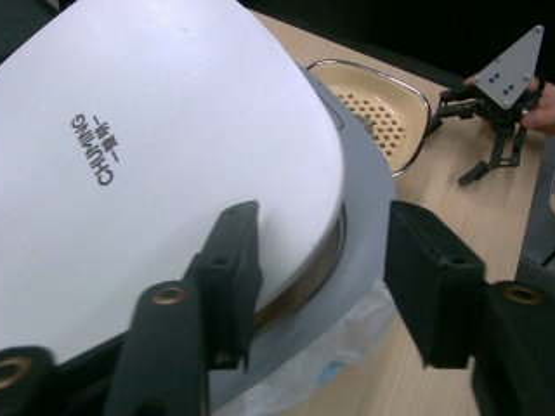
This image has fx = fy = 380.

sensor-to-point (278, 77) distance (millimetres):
148
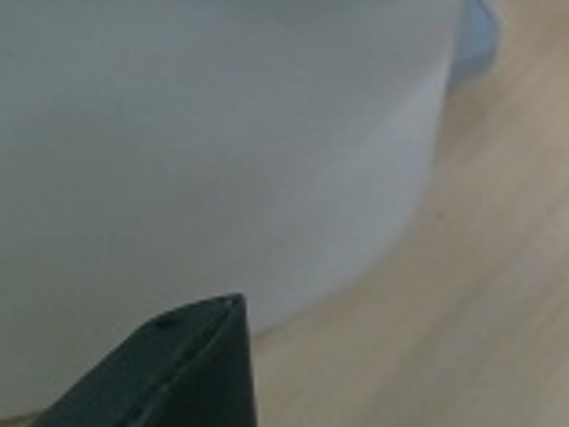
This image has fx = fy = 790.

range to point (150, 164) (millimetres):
146
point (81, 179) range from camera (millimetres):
143
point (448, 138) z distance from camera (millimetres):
249
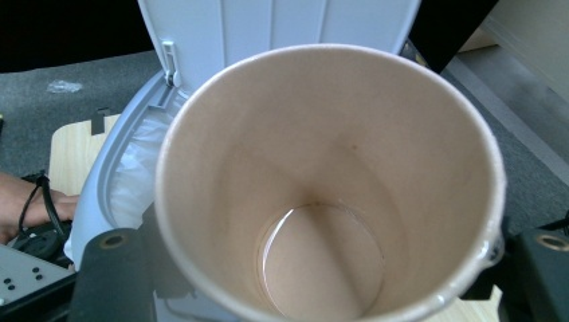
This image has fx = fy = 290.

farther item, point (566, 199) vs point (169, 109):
point (566, 199)
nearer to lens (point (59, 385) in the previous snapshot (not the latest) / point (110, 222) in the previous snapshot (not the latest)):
point (110, 222) in the previous snapshot (not the latest)
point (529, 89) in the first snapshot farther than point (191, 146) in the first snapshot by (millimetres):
287
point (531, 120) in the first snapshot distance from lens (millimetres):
428
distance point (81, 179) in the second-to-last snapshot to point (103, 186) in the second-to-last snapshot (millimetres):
4
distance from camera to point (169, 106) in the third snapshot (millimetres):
227
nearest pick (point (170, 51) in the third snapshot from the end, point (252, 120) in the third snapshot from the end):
point (252, 120) in the third snapshot from the end
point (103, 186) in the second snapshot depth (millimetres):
146
